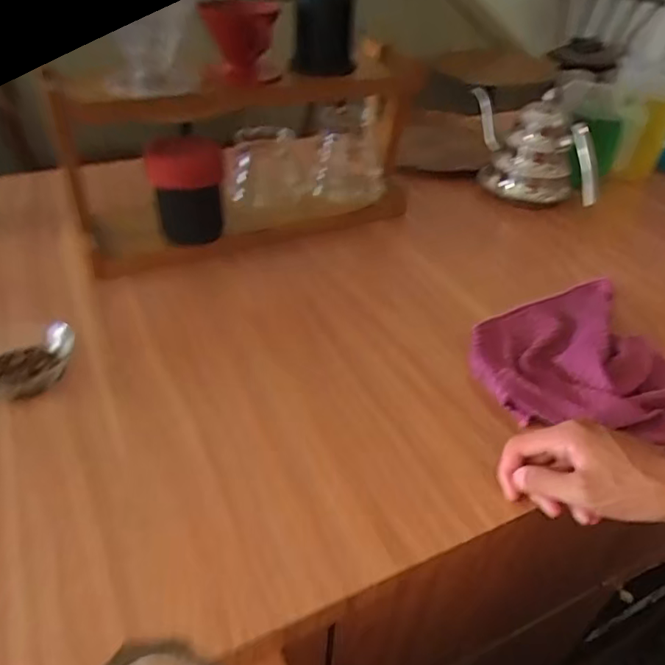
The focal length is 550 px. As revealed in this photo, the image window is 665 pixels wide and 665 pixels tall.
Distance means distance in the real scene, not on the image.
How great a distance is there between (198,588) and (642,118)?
34.38 inches

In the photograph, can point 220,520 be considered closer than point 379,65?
Yes

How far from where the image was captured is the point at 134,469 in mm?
447

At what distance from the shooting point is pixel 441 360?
1.878 feet

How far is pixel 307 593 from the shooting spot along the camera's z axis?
37.6cm

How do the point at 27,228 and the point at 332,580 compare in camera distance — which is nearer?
the point at 332,580

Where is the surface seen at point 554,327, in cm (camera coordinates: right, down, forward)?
(23.9, -0.5, 59.8)

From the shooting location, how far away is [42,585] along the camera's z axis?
37.7 cm

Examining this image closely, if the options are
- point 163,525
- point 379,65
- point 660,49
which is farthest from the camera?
point 660,49

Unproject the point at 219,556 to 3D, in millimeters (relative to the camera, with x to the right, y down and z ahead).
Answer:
(-81, 161, 399)

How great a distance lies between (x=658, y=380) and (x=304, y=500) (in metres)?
0.35

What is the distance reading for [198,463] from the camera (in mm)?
456

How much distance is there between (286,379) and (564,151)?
54.1 centimetres

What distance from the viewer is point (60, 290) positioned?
630 mm

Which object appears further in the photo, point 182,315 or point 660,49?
point 660,49

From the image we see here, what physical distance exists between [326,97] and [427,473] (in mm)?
455

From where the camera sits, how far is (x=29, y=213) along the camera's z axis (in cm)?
77.6

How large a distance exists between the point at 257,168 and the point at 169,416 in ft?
1.25

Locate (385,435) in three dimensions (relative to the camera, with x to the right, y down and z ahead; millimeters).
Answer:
(47, 92, 497)

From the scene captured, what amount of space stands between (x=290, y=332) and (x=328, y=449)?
0.15 metres

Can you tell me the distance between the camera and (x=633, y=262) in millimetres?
806

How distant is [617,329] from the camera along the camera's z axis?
59.6 cm

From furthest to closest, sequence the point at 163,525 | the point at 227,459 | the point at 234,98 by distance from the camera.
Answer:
the point at 234,98
the point at 227,459
the point at 163,525
